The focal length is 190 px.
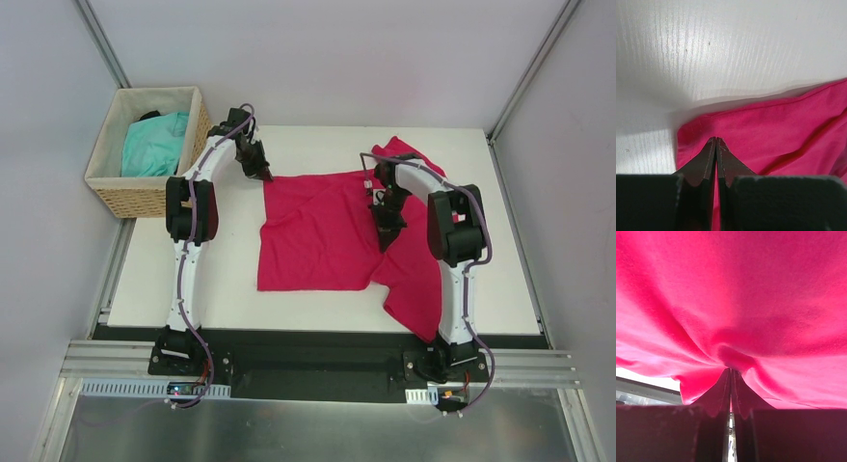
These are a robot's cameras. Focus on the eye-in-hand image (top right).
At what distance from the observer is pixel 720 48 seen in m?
0.124

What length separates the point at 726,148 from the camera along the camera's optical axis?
111 millimetres

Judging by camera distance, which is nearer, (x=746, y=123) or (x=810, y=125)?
(x=746, y=123)

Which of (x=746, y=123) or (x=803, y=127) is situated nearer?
(x=746, y=123)

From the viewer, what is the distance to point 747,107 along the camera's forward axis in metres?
0.162

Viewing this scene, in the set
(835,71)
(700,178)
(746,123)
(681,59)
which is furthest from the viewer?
(835,71)

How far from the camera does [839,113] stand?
0.787 ft

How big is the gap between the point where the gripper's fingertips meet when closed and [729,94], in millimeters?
41

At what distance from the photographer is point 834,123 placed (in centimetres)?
24.0

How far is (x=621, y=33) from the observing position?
0.297 feet

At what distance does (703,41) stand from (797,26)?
0.255 feet

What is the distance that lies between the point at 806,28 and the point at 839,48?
0.189 feet

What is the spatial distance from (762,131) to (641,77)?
4.74 inches

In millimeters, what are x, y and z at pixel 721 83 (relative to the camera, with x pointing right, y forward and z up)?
(-9, 138, 24)

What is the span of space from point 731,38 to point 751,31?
0.052ft

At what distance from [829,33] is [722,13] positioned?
4.27 inches

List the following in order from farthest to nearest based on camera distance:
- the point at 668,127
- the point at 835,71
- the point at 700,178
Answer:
the point at 835,71 > the point at 668,127 > the point at 700,178

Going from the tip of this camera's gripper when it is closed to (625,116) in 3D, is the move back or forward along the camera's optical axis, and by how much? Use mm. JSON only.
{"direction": "back", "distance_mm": 35}

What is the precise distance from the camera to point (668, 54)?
0.108 m

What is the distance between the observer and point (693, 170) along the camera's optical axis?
7.8 cm

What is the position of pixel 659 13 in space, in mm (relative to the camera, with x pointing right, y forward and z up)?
(-38, 95, 54)

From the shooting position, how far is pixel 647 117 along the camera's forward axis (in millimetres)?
121

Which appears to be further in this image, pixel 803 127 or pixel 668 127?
pixel 803 127

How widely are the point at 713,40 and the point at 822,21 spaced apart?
99 millimetres

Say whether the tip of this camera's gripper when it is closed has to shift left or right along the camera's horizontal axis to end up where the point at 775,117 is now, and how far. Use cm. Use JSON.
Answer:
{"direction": "right", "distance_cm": 5.9}

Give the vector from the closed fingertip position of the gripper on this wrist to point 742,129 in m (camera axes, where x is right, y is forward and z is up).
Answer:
(0.026, 0.020, 0.009)

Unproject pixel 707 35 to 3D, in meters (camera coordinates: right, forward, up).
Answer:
(-0.016, 0.114, 0.049)
